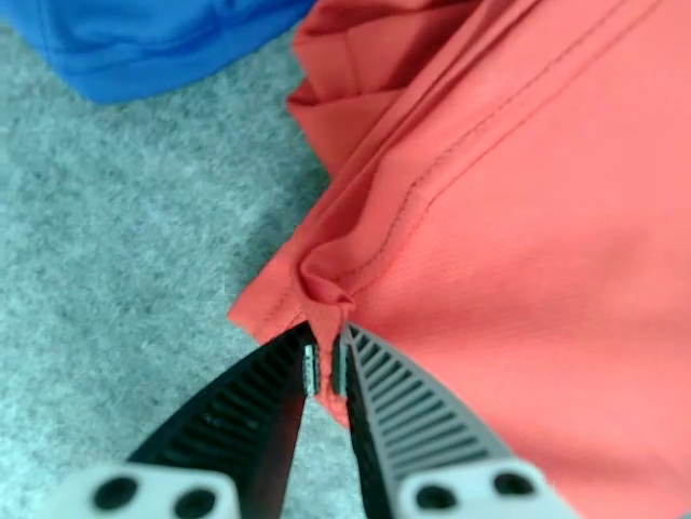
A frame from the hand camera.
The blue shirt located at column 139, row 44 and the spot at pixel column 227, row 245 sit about 5.7 cm from each other.
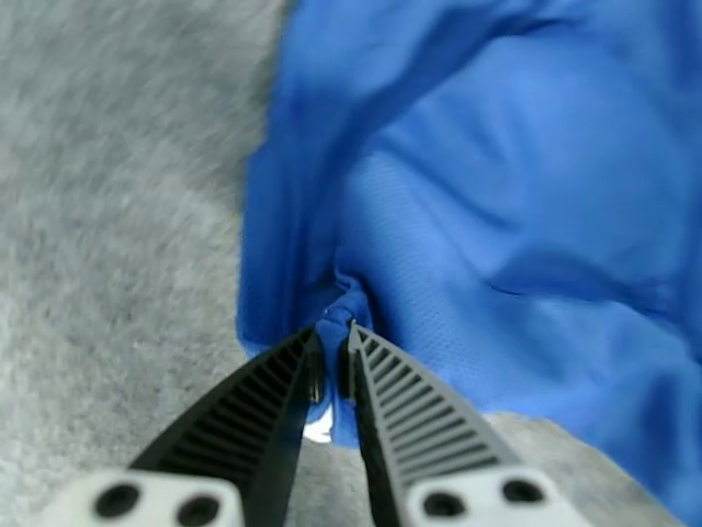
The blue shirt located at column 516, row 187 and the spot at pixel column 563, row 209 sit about 1.9 cm from each other.
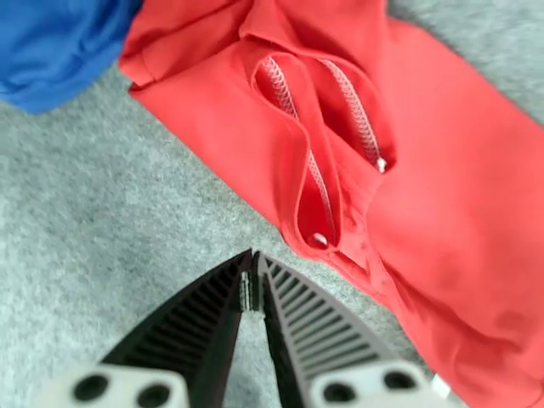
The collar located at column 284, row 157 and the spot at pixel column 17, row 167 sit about 14.0 cm from each other.
